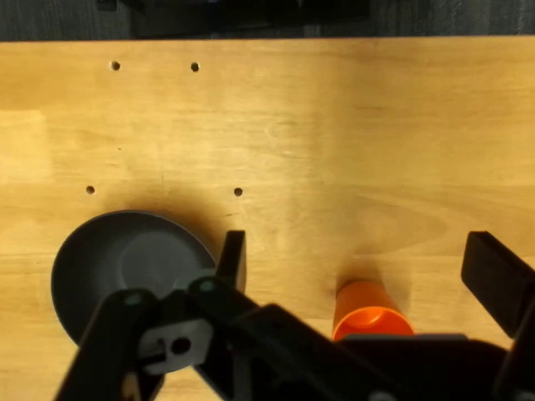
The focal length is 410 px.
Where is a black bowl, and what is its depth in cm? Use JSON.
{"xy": [130, 249], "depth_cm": 44.5}
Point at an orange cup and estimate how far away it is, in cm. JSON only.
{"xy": [367, 315], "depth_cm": 39.1}
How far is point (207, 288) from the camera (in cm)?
11.3
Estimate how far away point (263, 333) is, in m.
0.09
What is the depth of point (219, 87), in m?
0.41
